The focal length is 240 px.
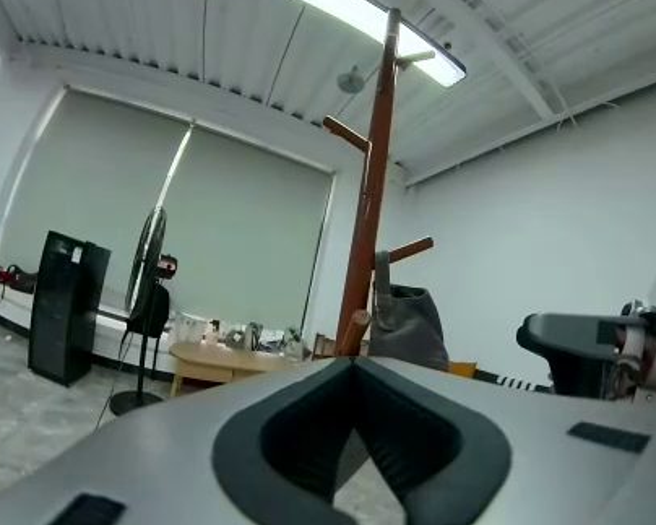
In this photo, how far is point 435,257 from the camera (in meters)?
2.55

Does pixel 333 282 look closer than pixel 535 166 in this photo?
No

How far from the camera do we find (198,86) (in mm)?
2096

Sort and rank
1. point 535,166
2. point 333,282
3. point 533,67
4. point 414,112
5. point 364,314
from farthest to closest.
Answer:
point 333,282
point 414,112
point 535,166
point 533,67
point 364,314

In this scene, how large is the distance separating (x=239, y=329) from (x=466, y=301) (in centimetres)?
224.0

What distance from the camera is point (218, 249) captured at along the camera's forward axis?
7.940ft

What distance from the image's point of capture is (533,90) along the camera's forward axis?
3.792 ft

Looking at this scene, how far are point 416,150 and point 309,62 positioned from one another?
1.58 metres

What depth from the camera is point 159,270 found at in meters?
1.49

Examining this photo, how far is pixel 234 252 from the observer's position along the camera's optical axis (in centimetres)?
248.5

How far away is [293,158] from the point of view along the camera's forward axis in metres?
2.72

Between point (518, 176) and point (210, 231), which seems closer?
point (518, 176)

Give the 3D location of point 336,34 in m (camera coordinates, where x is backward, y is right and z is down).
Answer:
(-1.395, 0.033, -1.695)

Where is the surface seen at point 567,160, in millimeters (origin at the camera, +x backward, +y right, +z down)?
(-1340, 1920, -794)

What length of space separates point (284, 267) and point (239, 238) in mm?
578

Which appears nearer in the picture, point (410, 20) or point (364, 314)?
point (364, 314)

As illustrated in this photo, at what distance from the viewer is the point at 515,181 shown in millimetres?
1790

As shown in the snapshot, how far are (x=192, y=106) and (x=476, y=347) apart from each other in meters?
3.68

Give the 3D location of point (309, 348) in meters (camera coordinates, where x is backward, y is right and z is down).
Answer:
(-2.538, -0.202, 0.909)

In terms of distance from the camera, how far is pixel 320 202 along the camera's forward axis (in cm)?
288.8

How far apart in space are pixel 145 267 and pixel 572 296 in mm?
2854

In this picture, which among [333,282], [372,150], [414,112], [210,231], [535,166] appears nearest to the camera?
[372,150]

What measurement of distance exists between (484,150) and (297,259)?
90.40 inches
